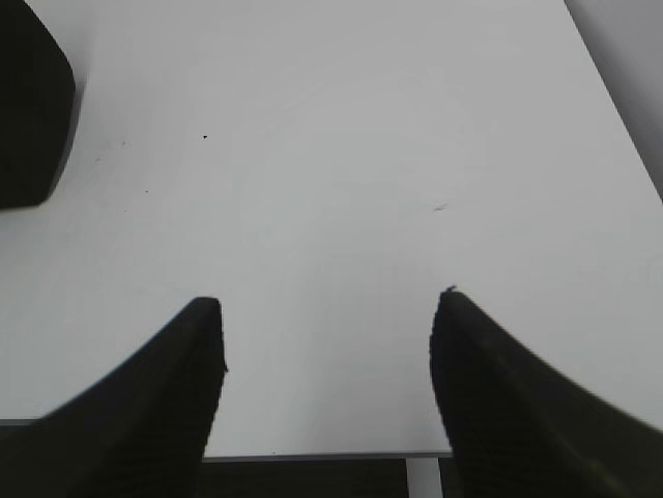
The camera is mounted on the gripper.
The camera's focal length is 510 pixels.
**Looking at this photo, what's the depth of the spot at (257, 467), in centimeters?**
31.2cm.

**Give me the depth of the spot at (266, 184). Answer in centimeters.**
The camera is 42.1cm from the spot at (266, 184).

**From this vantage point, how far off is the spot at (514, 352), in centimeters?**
That's 9.1cm.

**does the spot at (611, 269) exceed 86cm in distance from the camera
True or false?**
False.

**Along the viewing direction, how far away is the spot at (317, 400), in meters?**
It's 0.325m away.

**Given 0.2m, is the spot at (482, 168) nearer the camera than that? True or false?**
False.

